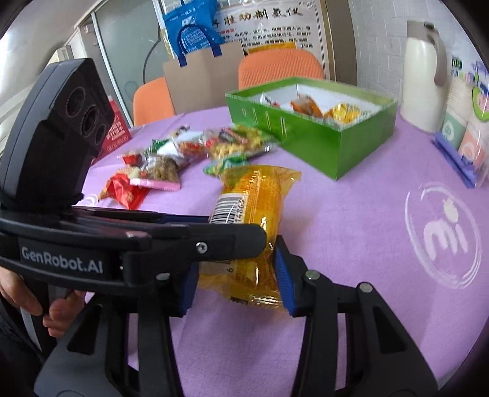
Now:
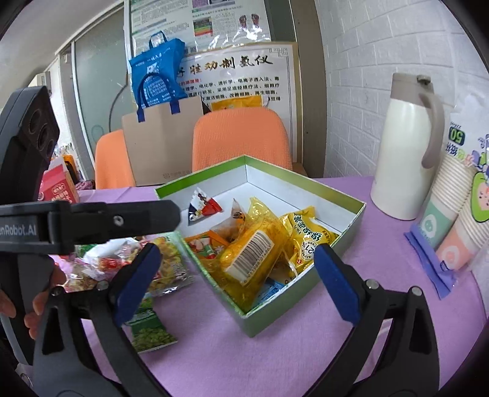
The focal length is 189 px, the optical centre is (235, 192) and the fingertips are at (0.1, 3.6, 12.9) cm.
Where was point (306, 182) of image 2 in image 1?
[348, 89]
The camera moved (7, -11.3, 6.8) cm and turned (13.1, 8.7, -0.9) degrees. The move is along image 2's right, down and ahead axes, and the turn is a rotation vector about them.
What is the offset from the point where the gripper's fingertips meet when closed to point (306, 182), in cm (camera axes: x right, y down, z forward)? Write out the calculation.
Same point in image 1: (348, 89)
Lens distortion: too large to triangulate
Depth ~ 28.8 cm
Right of the camera ~ 11.3 cm
Down from the camera ~ -1.6 cm
Offset = (right, down, depth) - fingertips = (11.3, -1.6, 28.8) - (0.1, 3.6, 12.9) = (11.2, -5.2, 15.9) cm
Between the fingers? no
